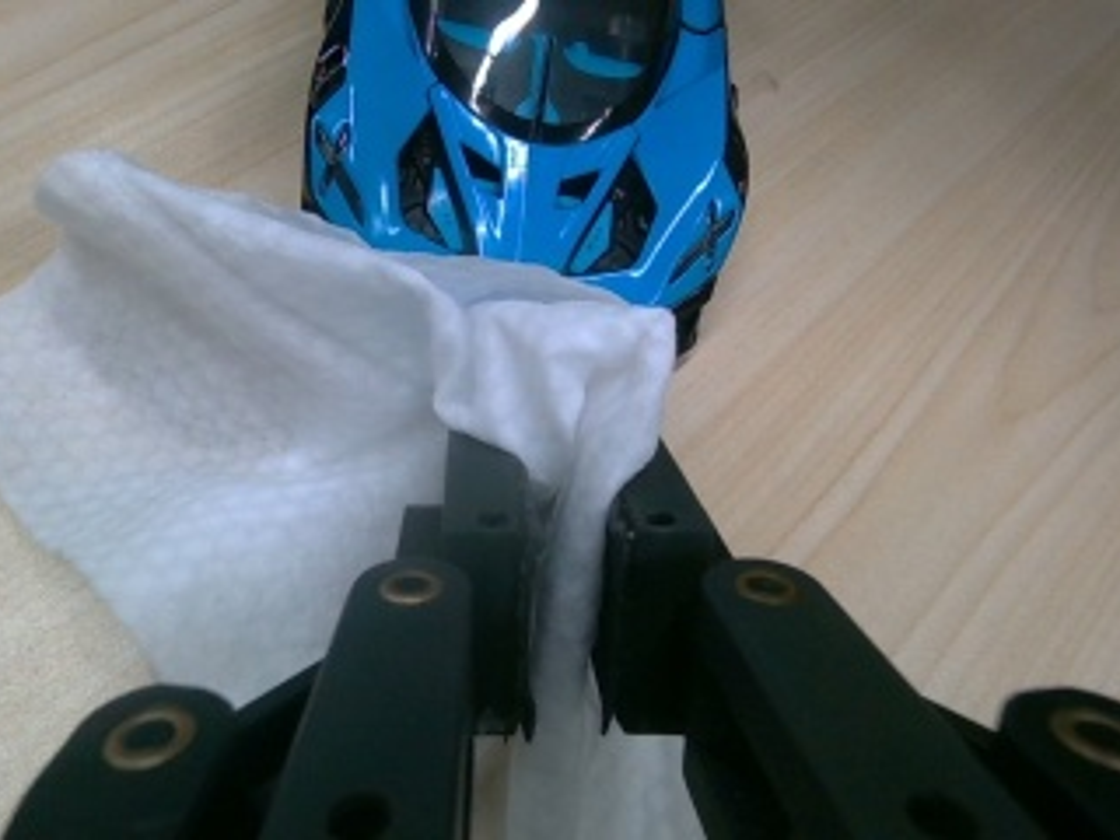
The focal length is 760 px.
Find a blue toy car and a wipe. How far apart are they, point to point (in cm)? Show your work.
Blue toy car: pixel (526, 138), depth: about 11.2 cm
Wipe: pixel (201, 397), depth: about 9.3 cm
Offset in the image plane: about 5.7 cm
Depth offset = 11.2 - 9.3 = 1.9 cm
Straight-line distance = sqrt(offset in the image plane^2 + depth offset^2) = sqrt(5.7^2 + 1.9^2) = 6.0 cm
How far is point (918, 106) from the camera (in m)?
0.167
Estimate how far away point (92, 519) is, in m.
0.093
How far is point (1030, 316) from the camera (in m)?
0.151
